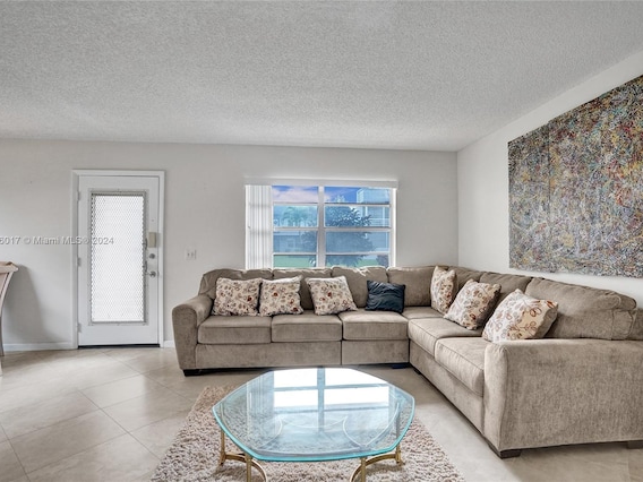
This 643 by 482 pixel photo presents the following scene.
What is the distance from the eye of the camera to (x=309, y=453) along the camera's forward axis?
1512mm

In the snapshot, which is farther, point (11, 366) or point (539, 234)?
point (11, 366)

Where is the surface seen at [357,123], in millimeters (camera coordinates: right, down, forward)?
(357, -1164, 3498)

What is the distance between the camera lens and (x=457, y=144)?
4.22m

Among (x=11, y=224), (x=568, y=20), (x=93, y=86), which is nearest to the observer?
(x=568, y=20)

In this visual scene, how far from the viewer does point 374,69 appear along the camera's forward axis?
241 cm

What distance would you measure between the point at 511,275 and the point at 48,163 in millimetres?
5100

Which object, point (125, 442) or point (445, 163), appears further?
point (445, 163)

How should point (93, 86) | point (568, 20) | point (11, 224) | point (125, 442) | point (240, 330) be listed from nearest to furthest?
point (568, 20), point (125, 442), point (93, 86), point (240, 330), point (11, 224)

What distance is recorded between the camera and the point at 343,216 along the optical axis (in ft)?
14.8

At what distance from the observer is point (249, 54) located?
224 centimetres

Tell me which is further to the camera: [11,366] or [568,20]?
[11,366]

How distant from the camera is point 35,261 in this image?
4123 mm

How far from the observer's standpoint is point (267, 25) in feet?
6.35

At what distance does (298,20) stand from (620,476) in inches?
117

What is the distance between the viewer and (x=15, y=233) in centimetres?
411

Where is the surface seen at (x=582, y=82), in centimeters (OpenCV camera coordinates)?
(193, -118, 256)

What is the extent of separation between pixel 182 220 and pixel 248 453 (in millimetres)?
3216

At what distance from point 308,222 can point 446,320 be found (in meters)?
2.04

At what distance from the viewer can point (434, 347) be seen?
2.77 m

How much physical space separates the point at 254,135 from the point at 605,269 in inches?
132

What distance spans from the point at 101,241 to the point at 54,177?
35.1 inches

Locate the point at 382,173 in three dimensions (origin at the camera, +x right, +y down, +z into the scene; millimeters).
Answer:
(770, -853, 4450)
